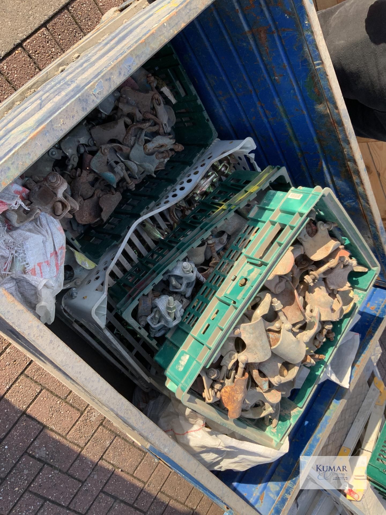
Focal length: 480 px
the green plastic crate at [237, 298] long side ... 22 inches
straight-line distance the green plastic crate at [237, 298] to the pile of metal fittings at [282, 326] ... 5 inches
